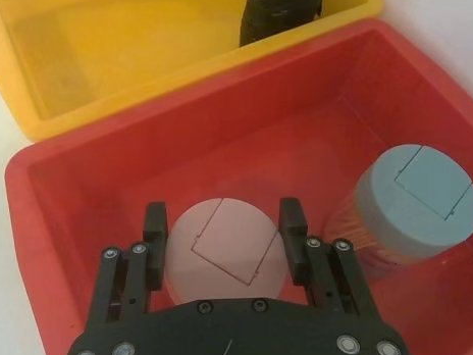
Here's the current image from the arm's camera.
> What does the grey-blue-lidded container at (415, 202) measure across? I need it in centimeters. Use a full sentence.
The real width of the grey-blue-lidded container at (415, 202) is roughly 5.1 centimeters.
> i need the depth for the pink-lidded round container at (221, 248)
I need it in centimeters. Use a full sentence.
The pink-lidded round container at (221, 248) has a depth from the camera of 16.2 centimeters.
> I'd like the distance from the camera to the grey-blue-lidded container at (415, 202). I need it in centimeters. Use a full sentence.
The depth of the grey-blue-lidded container at (415, 202) is 17.3 centimeters.
